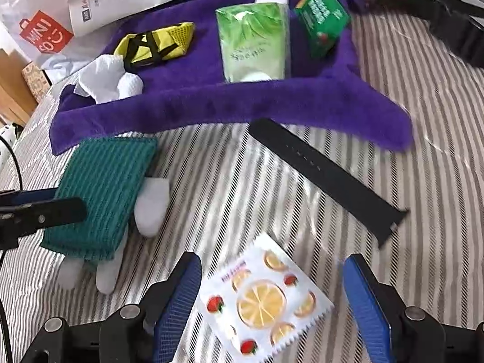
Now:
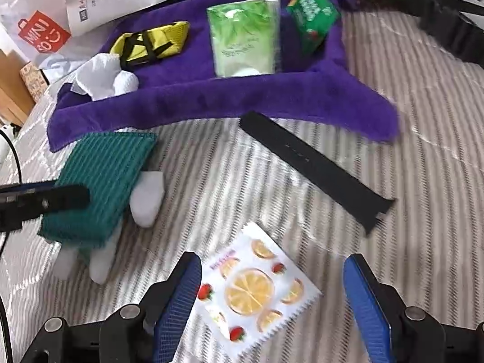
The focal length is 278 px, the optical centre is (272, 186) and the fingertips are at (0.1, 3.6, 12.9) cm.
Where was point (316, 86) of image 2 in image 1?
[328, 92]
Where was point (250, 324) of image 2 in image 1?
[262, 338]
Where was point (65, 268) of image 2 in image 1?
[70, 276]
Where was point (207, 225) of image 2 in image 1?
[217, 235]
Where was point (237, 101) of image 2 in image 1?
[247, 106]
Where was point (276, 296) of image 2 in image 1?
[288, 308]
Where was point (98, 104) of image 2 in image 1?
[102, 107]
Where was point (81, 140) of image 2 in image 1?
[81, 145]
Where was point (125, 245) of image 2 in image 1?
[132, 254]
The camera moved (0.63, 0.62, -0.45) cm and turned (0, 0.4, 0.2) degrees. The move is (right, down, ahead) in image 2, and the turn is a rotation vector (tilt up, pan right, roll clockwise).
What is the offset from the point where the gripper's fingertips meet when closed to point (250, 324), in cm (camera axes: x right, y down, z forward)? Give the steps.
In image 1: (262, 338)
Lens distortion: too large to triangulate
Depth by eye ≈ 14.7 cm
Right of the camera ≈ -1.3 cm
Down from the camera ≈ 8.1 cm
Offset = (right, down, depth) − fingertips = (-1.3, 8.1, 14.7) − (0.1, 3.6, 12.9) = (-1.4, 4.5, 1.8) cm
Between the fingers? no
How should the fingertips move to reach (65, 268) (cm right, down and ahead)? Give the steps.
In image 1: (70, 276)
Lens distortion: too large to triangulate
Depth by eye ≈ 16.9 cm
Right of the camera ≈ -16.6 cm
Down from the camera ≈ 6.5 cm
Offset = (right, down, depth) − fingertips = (-16.6, 6.5, 16.9) − (0.1, 3.6, 12.9) = (-16.7, 2.9, 4.0) cm
Between the fingers? no
